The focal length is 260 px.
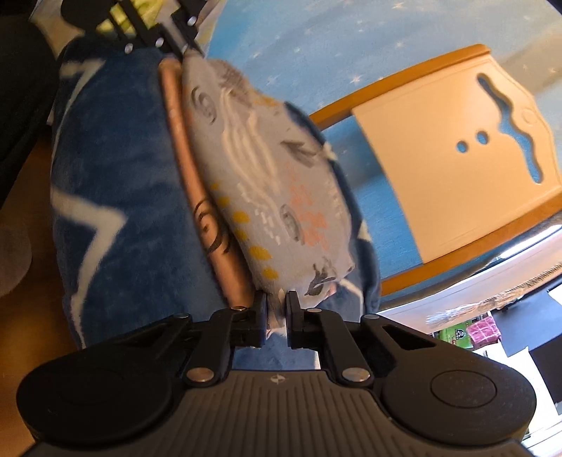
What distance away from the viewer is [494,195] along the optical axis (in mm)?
394

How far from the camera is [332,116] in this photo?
0.468m

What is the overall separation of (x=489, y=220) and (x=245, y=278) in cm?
52.1

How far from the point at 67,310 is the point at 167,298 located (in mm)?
62

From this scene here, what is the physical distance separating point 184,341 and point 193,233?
0.283 feet

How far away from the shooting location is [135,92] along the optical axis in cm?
15.7

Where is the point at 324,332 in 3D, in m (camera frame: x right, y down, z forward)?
(0.015, 0.031, 0.081)

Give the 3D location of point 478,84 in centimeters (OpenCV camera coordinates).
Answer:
(40.6, -30.7, 34.6)

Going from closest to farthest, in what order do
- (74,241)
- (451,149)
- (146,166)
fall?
(74,241), (146,166), (451,149)

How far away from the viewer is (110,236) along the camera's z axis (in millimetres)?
120

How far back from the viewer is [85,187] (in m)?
0.121

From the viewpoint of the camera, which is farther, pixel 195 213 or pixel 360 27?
pixel 360 27

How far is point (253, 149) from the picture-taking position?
0.216 metres

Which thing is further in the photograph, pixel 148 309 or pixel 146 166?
pixel 146 166

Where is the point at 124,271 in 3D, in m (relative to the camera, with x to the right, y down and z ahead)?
(-0.079, 0.018, 0.118)

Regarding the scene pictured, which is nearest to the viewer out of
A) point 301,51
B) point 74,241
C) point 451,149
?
point 74,241

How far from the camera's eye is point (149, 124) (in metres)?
0.158

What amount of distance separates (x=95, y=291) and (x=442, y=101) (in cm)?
57.7

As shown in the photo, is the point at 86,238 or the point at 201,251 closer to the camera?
the point at 86,238

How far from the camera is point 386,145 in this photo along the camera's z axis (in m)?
0.454

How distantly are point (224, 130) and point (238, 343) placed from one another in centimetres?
16.4

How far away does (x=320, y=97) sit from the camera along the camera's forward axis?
53.0cm

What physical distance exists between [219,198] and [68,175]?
10.2cm
